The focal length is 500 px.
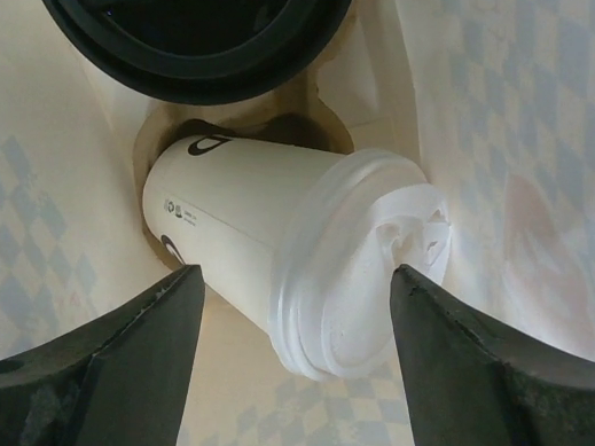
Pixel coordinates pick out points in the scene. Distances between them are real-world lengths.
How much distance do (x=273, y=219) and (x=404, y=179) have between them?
4.9cm

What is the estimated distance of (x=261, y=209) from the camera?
179mm

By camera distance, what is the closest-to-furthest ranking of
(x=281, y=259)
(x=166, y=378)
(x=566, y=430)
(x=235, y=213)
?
(x=566, y=430), (x=166, y=378), (x=281, y=259), (x=235, y=213)

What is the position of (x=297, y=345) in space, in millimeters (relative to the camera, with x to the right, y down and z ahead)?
(0, 41, 167)

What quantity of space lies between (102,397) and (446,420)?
0.06m

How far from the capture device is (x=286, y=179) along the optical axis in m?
0.18

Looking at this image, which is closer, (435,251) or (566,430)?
(566,430)

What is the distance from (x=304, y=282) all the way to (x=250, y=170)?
0.192 feet

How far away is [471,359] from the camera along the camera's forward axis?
8.1 centimetres

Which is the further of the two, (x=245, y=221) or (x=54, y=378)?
(x=245, y=221)

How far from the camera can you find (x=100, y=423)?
75mm

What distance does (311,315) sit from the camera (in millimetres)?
164

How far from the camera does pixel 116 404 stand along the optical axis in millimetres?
82

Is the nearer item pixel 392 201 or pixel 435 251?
pixel 392 201

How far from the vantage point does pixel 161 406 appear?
0.11m

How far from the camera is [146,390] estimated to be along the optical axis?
0.320 feet

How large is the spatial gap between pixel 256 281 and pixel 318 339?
29mm

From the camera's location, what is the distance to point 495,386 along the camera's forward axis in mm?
71

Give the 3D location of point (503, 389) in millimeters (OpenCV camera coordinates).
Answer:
(28, 23, 68)

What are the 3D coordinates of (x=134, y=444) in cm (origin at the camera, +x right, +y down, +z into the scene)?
(-3.0, 4.0, 9.1)

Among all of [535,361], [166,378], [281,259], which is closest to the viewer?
[535,361]

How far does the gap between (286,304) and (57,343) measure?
8.4 centimetres

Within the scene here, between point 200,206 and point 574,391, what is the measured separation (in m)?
0.17
